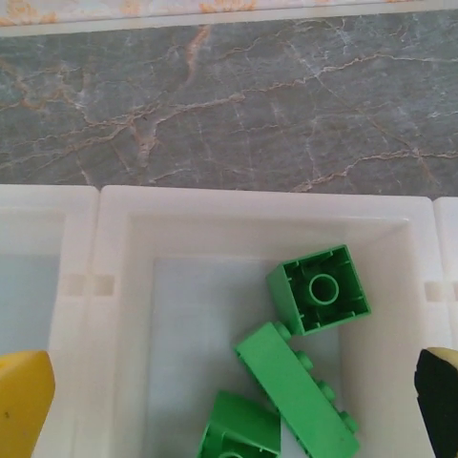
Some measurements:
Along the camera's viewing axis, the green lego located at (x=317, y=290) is 168mm out.
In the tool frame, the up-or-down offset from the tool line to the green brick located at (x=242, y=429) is 68mm down.
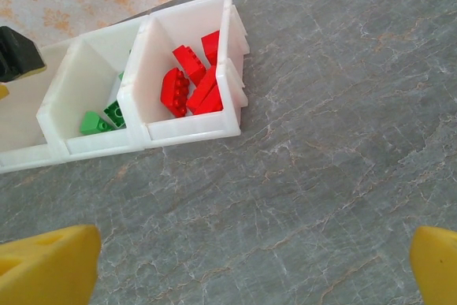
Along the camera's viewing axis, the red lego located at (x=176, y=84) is 389mm out.
